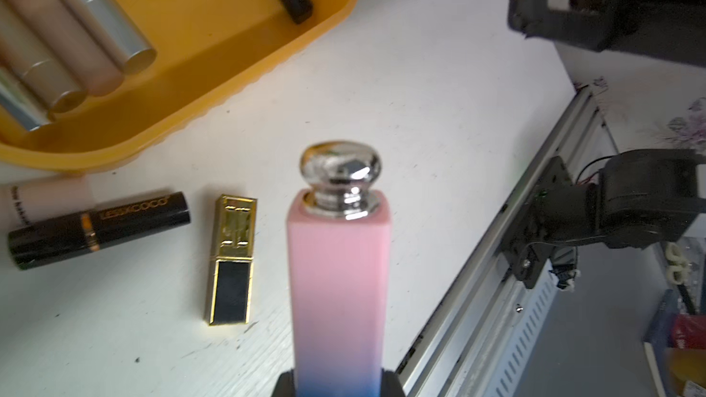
To sit at the horizontal centre of the frame, the black lipstick should move right.
With the camera unmoved, the horizontal direction the pale tube must move in to be centred is right.
